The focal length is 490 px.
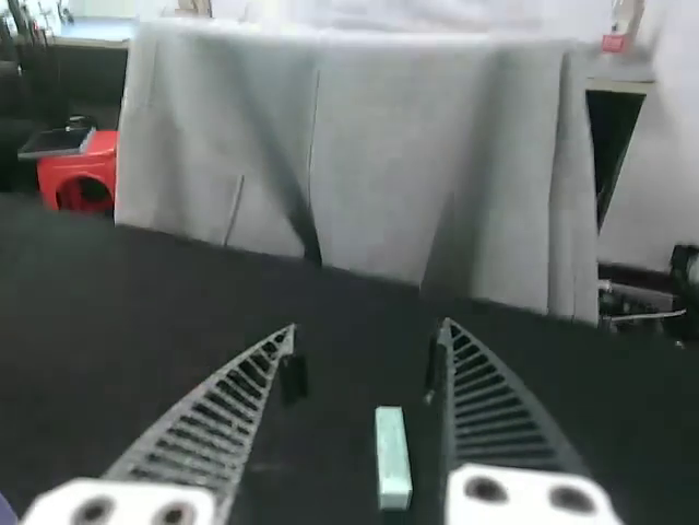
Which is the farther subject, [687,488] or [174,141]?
[174,141]

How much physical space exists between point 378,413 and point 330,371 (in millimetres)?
56

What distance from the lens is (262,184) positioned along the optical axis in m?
0.513

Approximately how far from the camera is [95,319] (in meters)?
0.412

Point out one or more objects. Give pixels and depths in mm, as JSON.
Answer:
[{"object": "green eraser", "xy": [392, 453], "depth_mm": 294}]

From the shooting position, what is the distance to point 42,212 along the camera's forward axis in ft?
1.875

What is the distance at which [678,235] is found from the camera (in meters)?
1.457

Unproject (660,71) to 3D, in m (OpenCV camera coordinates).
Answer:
(0.863, -0.504, 1.345)

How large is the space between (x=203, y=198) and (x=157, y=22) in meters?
0.169

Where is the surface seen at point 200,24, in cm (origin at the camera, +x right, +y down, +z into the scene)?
(-12.6, -20.7, 44.3)

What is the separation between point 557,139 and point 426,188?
129 mm

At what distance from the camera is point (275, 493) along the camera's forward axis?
283 millimetres

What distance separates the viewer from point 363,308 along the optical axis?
42.1 centimetres

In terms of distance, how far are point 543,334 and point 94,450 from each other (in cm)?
32.9

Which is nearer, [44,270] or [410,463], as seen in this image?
[410,463]

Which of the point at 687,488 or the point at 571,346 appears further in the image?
the point at 571,346

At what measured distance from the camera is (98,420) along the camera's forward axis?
0.327 meters

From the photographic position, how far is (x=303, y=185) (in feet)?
1.648
